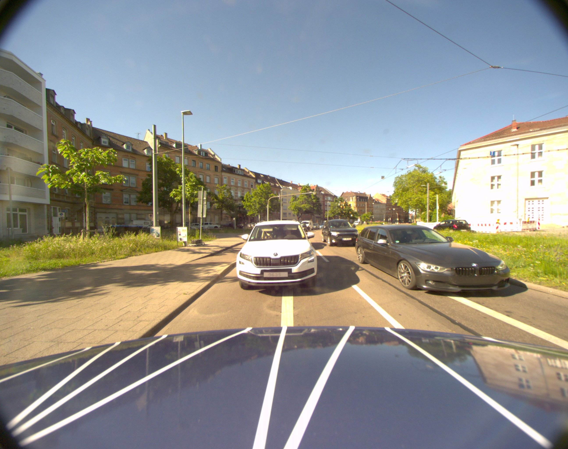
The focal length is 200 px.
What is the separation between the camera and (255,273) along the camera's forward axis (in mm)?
3843

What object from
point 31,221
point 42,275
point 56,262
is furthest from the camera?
point 31,221

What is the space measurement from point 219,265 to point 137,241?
5.64 m

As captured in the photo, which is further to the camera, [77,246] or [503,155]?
[503,155]

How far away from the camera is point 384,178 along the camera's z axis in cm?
1970

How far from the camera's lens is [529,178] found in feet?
86.9

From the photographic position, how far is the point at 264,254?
4370mm

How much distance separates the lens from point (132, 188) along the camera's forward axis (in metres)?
39.8

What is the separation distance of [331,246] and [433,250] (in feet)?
24.6

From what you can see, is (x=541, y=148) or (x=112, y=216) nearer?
(x=541, y=148)

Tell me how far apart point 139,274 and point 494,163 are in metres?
46.7

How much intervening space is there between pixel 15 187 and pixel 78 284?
1056 inches

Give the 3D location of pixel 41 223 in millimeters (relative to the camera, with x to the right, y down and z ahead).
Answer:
(-28769, -341, 23523)

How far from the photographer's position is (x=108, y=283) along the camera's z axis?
17.7 feet

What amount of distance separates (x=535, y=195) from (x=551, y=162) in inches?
163

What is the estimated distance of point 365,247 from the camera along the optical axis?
6597 mm

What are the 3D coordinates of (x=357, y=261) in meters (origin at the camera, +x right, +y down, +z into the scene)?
(2.69, 1.26, 7.37)

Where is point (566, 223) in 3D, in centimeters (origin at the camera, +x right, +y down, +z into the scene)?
(3479, -39, 2468)

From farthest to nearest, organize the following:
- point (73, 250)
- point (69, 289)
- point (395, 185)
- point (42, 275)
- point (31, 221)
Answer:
point (395, 185)
point (31, 221)
point (73, 250)
point (42, 275)
point (69, 289)

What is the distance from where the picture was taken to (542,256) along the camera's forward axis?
5.48 m

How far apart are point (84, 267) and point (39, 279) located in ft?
4.52

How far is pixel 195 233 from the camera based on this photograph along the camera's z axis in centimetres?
1895

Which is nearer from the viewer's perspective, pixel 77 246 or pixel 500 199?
pixel 77 246
